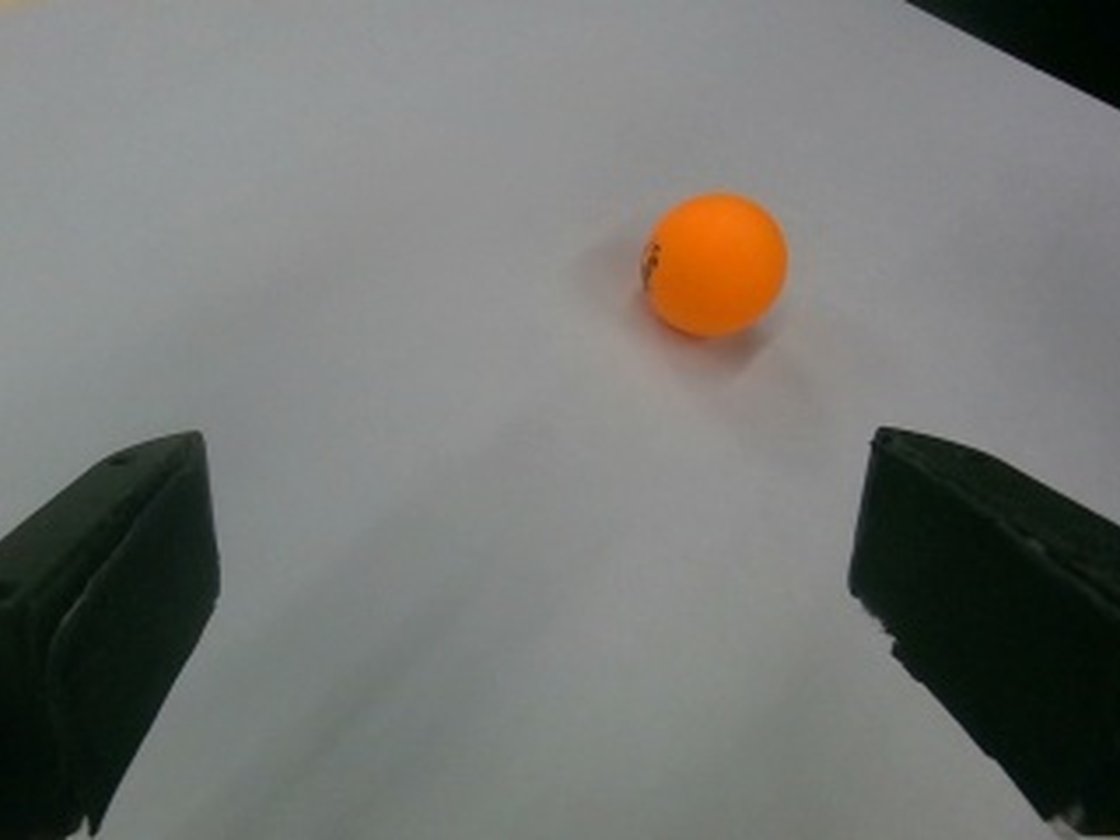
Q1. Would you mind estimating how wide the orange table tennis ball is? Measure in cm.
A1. For the orange table tennis ball, the width is 3.8 centimetres.

